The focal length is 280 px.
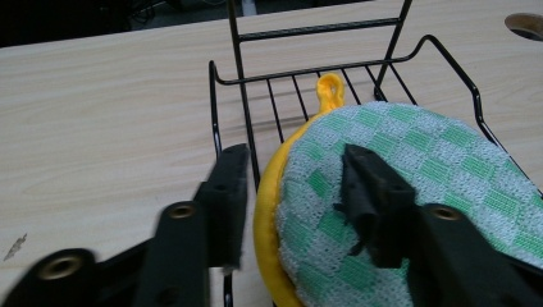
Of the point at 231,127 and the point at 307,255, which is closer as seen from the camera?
the point at 307,255

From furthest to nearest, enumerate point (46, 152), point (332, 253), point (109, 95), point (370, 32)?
1. point (370, 32)
2. point (109, 95)
3. point (46, 152)
4. point (332, 253)

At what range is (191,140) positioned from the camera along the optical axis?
0.21 m

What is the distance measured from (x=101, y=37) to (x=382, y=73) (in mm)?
276

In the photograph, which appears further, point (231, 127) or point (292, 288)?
point (231, 127)

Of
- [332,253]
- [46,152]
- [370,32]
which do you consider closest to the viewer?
[332,253]

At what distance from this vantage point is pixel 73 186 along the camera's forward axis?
187 millimetres

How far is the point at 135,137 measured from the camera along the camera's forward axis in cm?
20.9

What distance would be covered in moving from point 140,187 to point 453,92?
0.816ft

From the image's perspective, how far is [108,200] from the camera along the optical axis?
180mm

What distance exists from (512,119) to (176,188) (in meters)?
0.25

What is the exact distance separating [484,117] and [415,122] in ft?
0.42

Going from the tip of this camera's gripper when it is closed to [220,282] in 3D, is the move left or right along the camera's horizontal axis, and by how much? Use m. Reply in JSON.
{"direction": "left", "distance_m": 0.037}

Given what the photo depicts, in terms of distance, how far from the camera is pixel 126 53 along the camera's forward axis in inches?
10.57

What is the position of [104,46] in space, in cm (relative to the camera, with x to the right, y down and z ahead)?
(-16.7, -10.7, 27.5)

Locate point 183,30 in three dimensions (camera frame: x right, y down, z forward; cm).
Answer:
(-9.1, -12.8, 28.6)

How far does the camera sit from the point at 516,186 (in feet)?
0.34

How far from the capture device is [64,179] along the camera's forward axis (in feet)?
0.62

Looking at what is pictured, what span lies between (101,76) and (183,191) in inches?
5.98

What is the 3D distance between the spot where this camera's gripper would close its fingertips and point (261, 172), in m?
0.08

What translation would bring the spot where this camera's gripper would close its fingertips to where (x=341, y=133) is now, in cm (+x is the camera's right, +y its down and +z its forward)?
(2.1, -1.6, 1.0)

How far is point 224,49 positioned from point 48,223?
196mm

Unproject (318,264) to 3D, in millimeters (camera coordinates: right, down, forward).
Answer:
(16, 37, 93)

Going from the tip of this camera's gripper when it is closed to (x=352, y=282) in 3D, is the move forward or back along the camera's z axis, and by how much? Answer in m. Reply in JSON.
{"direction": "back", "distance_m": 0.025}

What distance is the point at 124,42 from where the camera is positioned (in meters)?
0.28

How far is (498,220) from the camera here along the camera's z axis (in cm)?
9.7
